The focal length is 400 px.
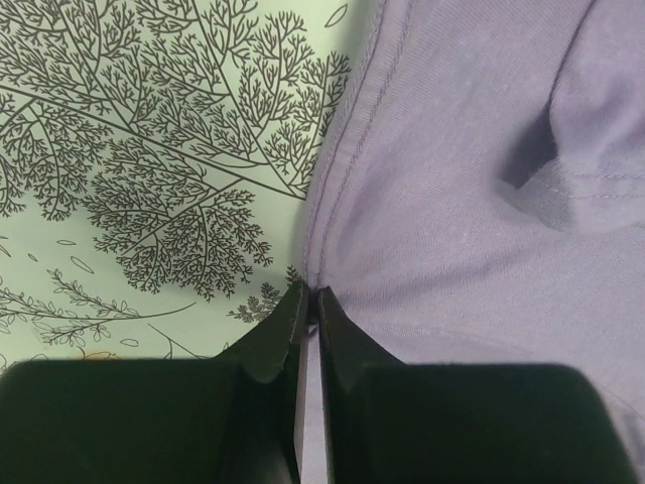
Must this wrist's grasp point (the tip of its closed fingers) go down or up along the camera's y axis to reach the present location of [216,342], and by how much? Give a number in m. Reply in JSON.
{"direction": "down", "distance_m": 0.022}

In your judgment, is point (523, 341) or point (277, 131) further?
point (523, 341)

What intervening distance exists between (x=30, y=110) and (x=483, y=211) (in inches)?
5.68

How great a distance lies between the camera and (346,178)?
0.125 m

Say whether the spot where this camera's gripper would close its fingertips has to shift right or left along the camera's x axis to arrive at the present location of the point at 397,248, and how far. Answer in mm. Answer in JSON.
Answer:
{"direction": "right", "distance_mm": 31}

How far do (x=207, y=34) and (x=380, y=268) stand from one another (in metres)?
0.093

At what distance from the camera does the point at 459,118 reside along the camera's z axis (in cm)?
11.8

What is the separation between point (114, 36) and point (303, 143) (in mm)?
58

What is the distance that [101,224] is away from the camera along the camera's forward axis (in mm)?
132

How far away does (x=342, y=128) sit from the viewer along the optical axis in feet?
0.386

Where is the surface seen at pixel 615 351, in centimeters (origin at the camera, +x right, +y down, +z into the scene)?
(13.7, 4.8, 17.8)

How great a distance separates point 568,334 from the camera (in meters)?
0.171

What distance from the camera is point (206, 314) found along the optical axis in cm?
15.4

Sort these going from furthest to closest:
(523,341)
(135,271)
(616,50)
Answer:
(523,341), (135,271), (616,50)

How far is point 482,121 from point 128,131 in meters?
0.106

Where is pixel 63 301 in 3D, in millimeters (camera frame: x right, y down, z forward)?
(-94, 21, 147)

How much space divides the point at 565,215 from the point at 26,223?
16.9cm

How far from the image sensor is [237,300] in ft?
0.499

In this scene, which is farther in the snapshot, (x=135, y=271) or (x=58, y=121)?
(x=135, y=271)

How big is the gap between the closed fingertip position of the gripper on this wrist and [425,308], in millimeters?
47

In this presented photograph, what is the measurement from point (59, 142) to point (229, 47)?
59 millimetres

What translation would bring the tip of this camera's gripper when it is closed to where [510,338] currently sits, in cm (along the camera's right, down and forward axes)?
(8.6, 2.2, 2.1)

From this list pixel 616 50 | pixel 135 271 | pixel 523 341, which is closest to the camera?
pixel 616 50

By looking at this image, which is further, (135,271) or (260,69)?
(135,271)

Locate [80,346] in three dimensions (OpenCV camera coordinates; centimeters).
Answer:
(-9.5, 4.1, 15.9)

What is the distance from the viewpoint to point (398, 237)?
14.0cm

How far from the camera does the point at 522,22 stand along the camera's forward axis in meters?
0.105
